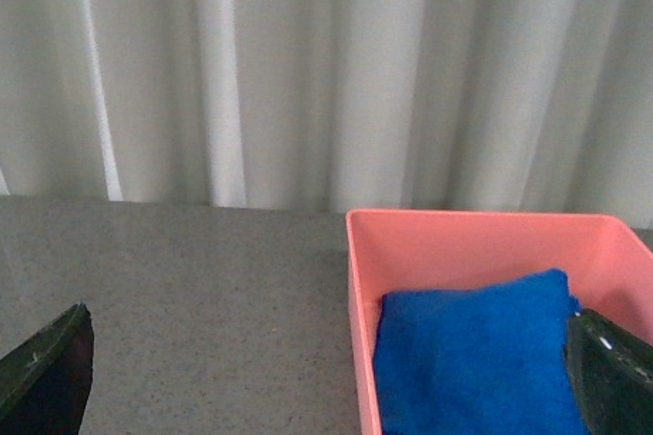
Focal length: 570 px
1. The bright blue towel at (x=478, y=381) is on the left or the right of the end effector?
Right.
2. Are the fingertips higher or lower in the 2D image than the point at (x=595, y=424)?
Higher.
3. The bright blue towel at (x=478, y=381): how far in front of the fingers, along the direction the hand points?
215 millimeters.
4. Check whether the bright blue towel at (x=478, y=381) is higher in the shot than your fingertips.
No.
